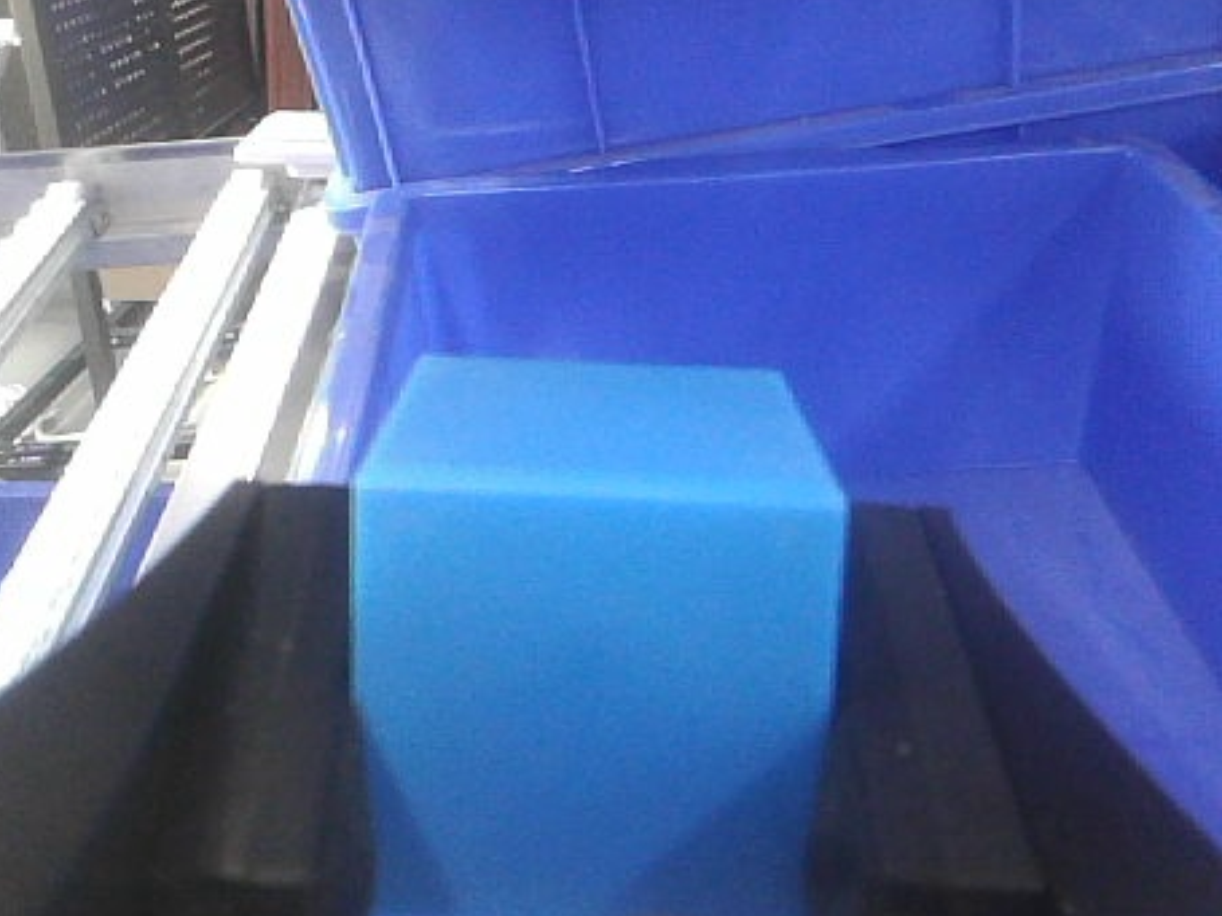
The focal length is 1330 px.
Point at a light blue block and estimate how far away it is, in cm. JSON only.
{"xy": [597, 648], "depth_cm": 9.9}
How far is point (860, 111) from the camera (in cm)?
60.2
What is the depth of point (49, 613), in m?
0.62
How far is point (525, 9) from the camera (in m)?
0.58
